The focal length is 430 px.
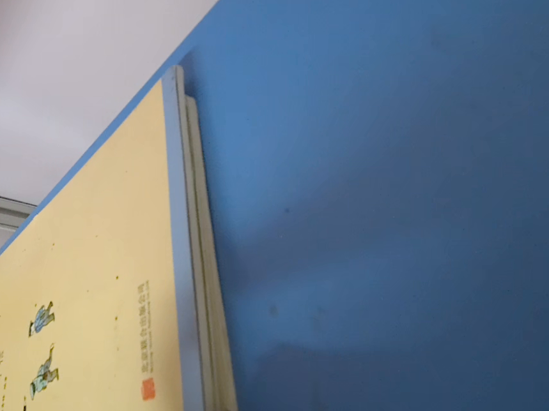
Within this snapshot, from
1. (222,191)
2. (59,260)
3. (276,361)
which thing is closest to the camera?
(276,361)

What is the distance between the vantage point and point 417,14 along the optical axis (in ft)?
0.32

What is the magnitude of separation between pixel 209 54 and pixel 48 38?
223 millimetres

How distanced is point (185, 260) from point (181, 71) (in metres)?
0.06

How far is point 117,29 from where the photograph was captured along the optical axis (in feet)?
0.98

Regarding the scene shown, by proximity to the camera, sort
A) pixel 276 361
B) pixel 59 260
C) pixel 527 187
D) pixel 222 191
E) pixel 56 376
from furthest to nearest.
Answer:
pixel 59 260 > pixel 56 376 > pixel 222 191 > pixel 276 361 > pixel 527 187

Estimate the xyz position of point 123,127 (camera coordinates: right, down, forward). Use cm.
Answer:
(-5.9, -2.9, 15.9)

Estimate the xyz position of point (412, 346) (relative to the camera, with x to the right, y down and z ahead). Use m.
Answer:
(0.022, 0.023, 0.083)

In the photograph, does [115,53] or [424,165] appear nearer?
[424,165]

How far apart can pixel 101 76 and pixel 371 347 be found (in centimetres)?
32.7

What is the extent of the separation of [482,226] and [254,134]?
0.06 meters

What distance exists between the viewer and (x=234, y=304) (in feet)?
0.36

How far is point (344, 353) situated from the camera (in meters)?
0.09

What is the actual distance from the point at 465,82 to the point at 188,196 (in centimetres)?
6.7

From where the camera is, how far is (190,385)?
0.324 ft

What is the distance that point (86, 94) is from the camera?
0.36m

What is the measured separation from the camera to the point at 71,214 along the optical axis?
173 mm

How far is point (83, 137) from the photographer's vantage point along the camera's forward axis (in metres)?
0.42

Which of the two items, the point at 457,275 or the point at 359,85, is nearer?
the point at 457,275

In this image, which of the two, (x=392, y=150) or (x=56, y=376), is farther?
(x=56, y=376)

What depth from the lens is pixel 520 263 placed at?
77 millimetres

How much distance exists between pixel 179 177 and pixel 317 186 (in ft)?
0.14

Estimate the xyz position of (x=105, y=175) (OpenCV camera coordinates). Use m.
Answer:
(-0.066, -0.011, 0.158)
